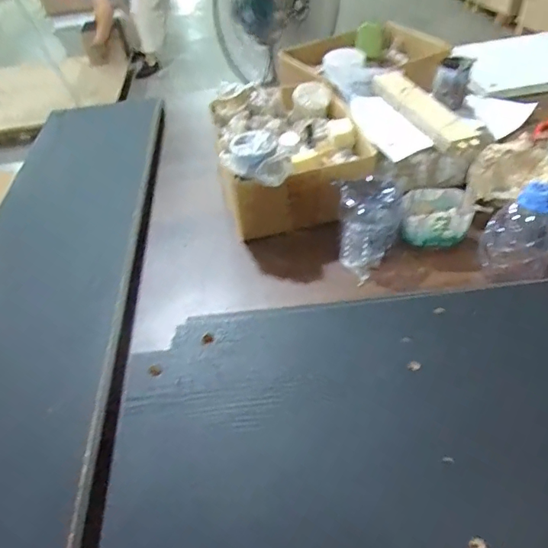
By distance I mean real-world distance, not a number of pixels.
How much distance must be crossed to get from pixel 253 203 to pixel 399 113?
34.8 centimetres

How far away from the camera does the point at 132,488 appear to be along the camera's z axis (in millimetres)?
411

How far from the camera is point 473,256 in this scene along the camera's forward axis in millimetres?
719

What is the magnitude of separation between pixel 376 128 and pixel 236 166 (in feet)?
0.924

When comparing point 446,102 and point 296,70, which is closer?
point 446,102

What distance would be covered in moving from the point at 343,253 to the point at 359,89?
0.348 metres

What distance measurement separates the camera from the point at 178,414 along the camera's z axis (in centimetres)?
44.0

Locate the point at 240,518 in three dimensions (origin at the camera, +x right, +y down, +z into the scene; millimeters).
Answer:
(-35, 254, 485)

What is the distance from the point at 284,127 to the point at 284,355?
493 mm

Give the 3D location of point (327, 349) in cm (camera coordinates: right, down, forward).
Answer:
(6.0, 8.5, 52.9)

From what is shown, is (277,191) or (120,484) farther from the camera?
(277,191)

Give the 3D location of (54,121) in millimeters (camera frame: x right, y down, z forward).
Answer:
(-492, -341, 1049)

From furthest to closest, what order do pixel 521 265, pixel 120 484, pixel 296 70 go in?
pixel 296 70 > pixel 521 265 > pixel 120 484

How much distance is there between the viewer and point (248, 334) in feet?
1.621

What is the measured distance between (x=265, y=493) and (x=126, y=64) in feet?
8.202

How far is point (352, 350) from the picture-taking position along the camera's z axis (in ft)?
1.778

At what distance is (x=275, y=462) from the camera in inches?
19.69

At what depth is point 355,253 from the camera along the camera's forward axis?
29.17 inches

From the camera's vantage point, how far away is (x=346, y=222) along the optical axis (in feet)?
2.367

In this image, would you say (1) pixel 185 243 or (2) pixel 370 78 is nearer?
(1) pixel 185 243

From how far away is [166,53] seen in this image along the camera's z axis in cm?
256.5

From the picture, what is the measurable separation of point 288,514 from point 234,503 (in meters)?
0.067

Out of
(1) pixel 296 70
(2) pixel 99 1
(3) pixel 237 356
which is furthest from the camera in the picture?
(2) pixel 99 1
